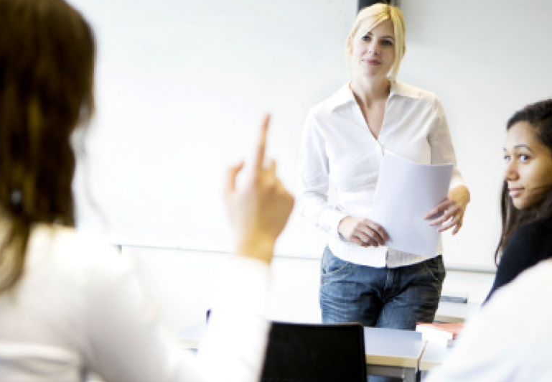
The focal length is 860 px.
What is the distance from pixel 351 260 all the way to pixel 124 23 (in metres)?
2.49

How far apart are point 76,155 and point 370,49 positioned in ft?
7.85

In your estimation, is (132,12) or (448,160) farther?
(132,12)

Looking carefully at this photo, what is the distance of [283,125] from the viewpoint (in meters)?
4.90

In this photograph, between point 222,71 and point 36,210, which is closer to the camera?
point 36,210

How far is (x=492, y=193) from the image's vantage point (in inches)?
187

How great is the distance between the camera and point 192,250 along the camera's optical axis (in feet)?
16.4

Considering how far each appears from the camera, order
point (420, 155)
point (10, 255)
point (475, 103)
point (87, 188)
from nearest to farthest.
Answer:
point (10, 255)
point (87, 188)
point (420, 155)
point (475, 103)

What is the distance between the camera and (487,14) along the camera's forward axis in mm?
4727

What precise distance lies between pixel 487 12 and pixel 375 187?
1.89 m

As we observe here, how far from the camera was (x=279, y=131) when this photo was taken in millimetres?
4915

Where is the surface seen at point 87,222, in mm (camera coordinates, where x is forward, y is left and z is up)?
(5132, 1118, -190)

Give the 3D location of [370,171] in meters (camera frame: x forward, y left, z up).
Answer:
(3.29, -0.36, 0.07)

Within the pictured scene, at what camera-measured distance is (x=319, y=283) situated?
492cm

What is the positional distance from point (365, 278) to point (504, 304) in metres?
2.13

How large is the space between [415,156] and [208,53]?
6.58 ft

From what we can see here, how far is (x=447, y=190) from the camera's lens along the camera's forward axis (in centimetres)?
300

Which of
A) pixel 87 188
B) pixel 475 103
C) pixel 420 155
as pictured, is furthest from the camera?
pixel 475 103

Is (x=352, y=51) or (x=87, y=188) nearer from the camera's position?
(x=87, y=188)

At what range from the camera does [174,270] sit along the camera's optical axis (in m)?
5.05

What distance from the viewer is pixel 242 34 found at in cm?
492

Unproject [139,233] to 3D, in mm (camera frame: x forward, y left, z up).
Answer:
(5060, 798, -250)

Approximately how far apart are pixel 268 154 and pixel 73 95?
3967 millimetres
